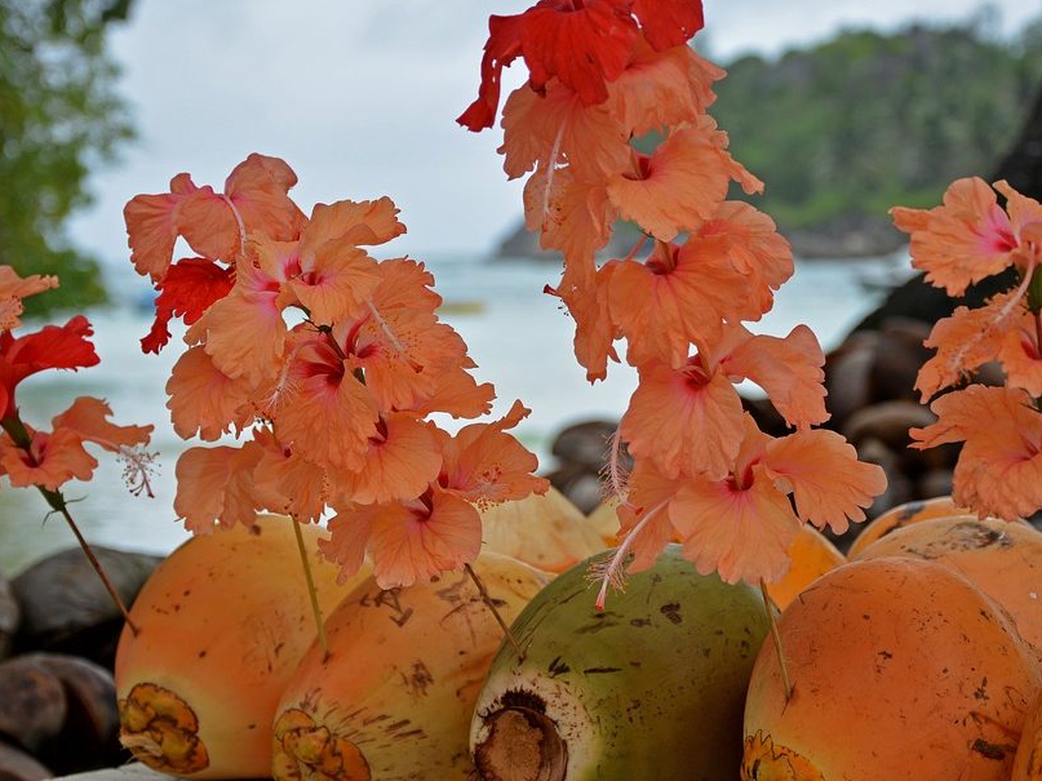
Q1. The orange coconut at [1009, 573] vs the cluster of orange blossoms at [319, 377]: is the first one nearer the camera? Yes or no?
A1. no

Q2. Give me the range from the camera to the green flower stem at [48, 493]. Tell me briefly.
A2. Around 43.3 inches.

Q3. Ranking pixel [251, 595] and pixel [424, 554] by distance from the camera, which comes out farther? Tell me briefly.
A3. pixel [251, 595]

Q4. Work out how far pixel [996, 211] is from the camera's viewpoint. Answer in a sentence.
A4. I'd say 35.7 inches.

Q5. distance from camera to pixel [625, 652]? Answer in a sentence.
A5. The camera is 40.4 inches from pixel [625, 652].

